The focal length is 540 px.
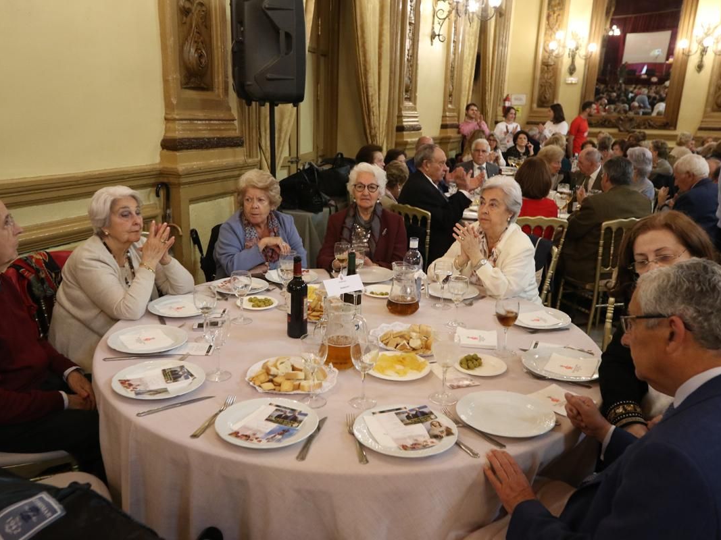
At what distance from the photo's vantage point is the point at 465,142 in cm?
908

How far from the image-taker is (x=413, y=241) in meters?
2.44

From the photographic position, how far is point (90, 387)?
6.77 feet

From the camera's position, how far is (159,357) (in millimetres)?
1740

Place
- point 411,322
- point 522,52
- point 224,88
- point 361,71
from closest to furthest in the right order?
point 411,322 → point 224,88 → point 361,71 → point 522,52

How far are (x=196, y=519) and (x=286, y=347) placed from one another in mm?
627

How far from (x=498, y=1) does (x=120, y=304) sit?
765 centimetres

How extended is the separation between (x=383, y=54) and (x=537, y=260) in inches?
168

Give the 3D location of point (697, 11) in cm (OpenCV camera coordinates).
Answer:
(614, -472, 992)

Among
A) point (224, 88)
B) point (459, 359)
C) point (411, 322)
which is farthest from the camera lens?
point (224, 88)

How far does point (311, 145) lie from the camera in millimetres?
6287

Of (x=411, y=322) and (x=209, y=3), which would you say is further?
(x=209, y=3)

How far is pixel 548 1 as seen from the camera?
11.2 meters

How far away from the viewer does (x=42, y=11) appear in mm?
2655

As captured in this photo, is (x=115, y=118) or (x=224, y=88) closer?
(x=115, y=118)

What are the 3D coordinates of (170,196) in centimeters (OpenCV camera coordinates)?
(-132, -52, 371)

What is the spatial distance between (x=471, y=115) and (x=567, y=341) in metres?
7.69

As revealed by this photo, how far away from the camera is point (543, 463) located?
139 centimetres

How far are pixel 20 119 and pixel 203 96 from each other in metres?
1.40

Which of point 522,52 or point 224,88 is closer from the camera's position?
point 224,88

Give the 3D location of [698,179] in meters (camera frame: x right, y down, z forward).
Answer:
(2.71, -0.72, 4.36)

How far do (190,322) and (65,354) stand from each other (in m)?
0.61

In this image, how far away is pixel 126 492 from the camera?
1.43 metres
